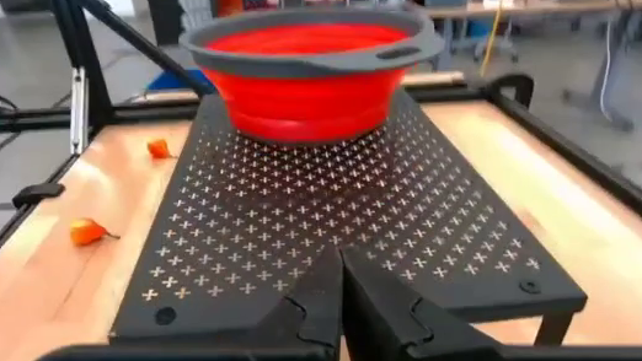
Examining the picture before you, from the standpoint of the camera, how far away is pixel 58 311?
0.337 metres

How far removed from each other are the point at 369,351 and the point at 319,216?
0.157 metres

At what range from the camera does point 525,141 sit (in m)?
0.613

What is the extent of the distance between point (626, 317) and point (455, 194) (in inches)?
8.53

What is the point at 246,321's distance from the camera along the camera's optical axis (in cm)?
16.6

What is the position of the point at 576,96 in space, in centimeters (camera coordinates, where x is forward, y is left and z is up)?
(330.0, -202.9, 66.9)

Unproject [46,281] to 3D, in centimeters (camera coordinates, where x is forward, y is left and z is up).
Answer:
(36.7, 26.8, -9.9)

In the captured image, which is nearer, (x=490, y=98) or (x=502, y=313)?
(x=502, y=313)

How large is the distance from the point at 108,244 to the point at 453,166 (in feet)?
1.162

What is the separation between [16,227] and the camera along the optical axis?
1.446 feet

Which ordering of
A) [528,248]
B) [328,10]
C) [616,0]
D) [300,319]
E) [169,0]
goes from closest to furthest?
[300,319], [528,248], [328,10], [616,0], [169,0]

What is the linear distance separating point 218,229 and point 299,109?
112 mm

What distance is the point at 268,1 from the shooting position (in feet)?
7.796

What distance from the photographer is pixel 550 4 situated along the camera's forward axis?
2549 millimetres

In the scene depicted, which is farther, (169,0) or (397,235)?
(169,0)

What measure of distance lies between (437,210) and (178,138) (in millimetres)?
508

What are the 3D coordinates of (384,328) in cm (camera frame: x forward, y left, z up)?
(6.6, -1.0, -2.5)

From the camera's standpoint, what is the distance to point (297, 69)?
0.261m

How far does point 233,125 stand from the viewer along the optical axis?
33.7 cm

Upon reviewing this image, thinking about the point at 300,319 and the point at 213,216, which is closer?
the point at 300,319

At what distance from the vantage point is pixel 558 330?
19.3cm

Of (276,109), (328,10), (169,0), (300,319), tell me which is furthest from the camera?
(169,0)

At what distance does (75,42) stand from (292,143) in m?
0.543
